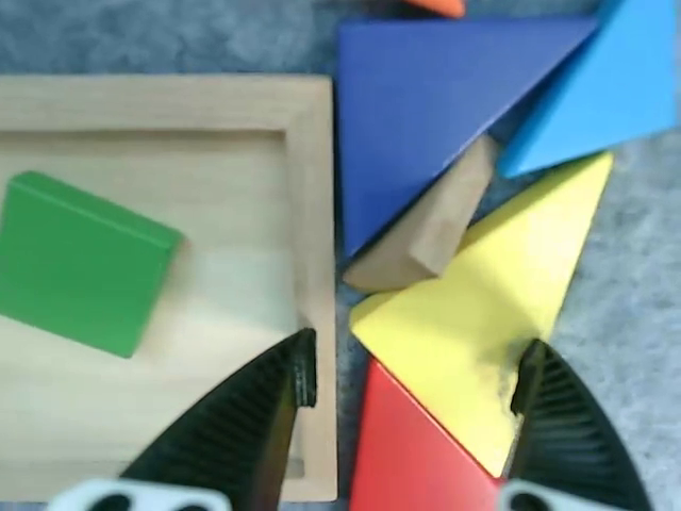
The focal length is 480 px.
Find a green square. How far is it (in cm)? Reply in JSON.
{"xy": [80, 261], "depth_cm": 10.6}
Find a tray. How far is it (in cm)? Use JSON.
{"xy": [315, 213], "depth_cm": 10.3}
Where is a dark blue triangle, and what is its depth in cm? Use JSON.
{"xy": [415, 118], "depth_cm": 9.1}
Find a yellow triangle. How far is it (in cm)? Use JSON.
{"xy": [479, 309], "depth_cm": 11.3}
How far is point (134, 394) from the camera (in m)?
0.135
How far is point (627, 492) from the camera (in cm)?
7.4
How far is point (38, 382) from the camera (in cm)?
13.4
